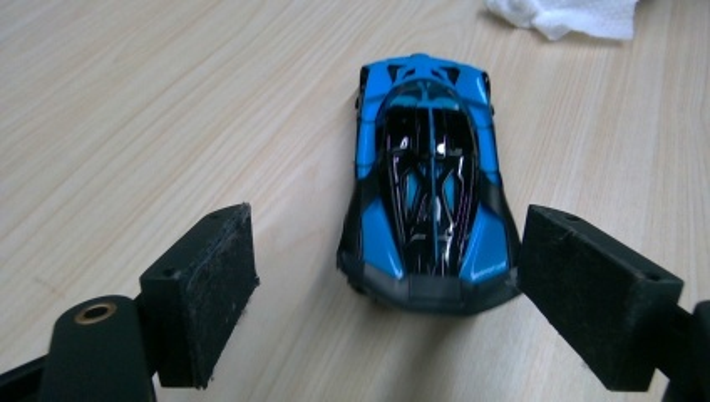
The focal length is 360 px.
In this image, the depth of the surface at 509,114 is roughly 202 millimetres.
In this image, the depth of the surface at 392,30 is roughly 246 millimetres.
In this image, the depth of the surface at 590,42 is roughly 233 millimetres.
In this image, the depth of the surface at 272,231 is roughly 168 millimetres.
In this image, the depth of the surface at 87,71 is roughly 235 millimetres.
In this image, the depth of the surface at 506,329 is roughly 143 millimetres.
